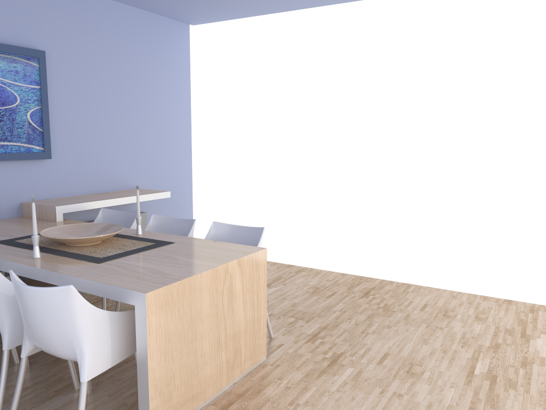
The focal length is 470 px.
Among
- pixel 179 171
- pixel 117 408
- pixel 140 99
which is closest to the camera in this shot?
pixel 117 408

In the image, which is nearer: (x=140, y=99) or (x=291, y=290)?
(x=291, y=290)

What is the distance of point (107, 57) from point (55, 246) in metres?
2.40

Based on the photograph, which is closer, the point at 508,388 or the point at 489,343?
the point at 508,388

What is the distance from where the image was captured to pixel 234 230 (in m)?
3.35

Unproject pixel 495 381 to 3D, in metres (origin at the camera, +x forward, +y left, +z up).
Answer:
(2.73, -1.28, -1.02)

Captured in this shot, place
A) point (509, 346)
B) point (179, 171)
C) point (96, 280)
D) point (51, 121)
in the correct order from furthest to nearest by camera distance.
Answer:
point (179, 171) > point (51, 121) > point (509, 346) > point (96, 280)

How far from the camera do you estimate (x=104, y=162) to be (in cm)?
466

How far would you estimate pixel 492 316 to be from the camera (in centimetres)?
373

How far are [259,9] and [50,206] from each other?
2832 mm

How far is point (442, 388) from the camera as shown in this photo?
105 inches

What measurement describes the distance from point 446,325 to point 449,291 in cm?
85

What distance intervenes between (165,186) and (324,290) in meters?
2.24

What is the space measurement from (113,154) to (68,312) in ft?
10.0

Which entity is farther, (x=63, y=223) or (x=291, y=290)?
(x=291, y=290)

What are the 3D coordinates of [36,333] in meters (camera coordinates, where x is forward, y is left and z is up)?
(2.05, 1.02, -0.56)

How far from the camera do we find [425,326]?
353 cm

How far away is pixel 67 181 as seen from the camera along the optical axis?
432 centimetres

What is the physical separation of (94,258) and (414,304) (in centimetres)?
265

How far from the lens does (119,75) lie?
4.74m

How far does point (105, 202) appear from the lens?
4.13 metres

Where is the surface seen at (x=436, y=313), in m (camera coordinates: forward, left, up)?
(3.80, -1.32, -0.87)

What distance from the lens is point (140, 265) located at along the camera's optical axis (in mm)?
2483
